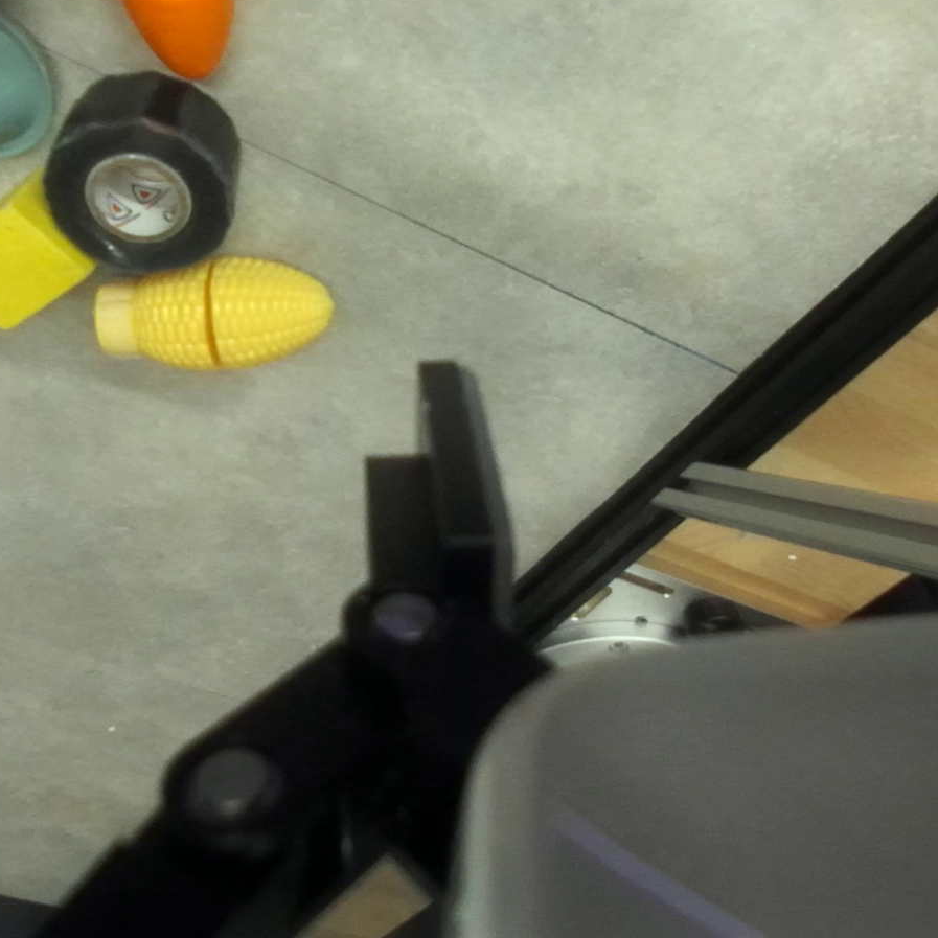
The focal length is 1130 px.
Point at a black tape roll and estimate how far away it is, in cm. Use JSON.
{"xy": [146, 147], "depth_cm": 32.1}
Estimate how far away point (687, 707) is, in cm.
7.7
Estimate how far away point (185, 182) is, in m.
0.329
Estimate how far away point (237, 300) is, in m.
0.362
